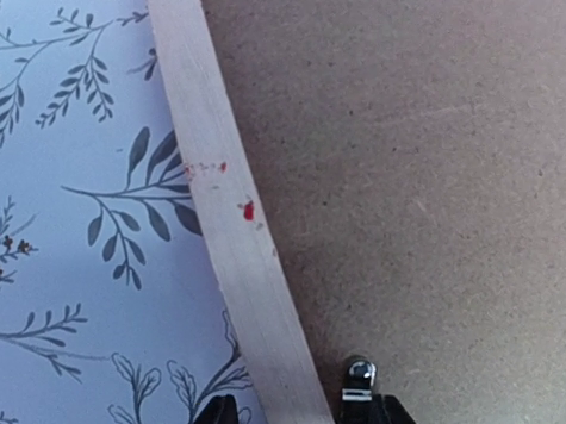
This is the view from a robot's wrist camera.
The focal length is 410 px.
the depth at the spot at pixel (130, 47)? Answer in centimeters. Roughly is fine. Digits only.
12

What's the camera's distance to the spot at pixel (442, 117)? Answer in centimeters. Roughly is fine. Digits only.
11

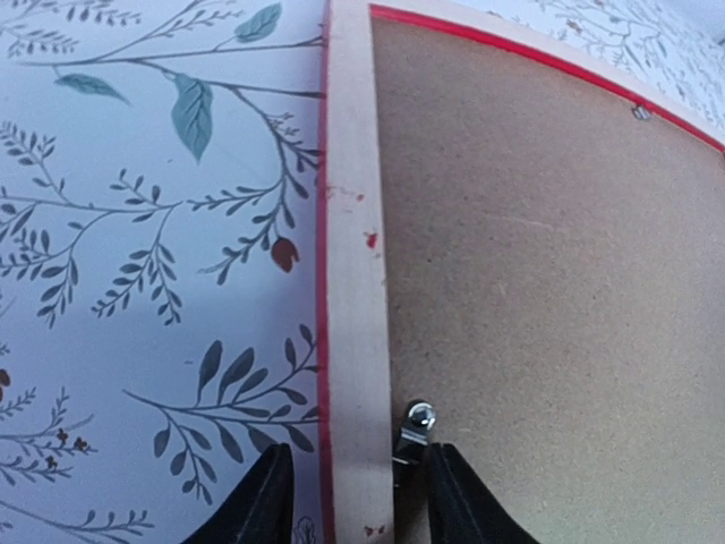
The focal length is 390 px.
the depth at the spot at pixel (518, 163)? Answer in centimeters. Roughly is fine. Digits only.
14

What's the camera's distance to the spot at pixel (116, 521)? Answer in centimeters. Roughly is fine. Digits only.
8

